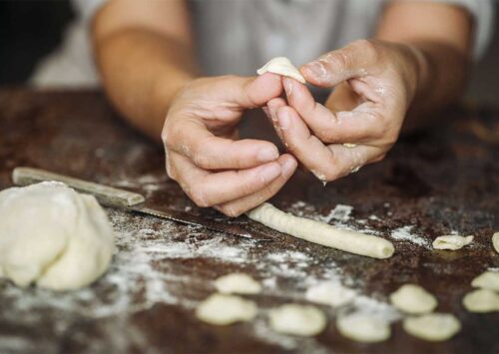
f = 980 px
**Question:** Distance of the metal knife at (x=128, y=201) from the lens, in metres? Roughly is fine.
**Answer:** Close to 0.72 m.

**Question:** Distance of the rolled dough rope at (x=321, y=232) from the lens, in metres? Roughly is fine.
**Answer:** Close to 0.67 m.

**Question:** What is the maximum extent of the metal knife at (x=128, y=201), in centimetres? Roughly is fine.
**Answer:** About 20 cm, I think.

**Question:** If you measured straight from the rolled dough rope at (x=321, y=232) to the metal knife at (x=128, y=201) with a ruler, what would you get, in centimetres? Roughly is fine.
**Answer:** It comes to 15 cm.

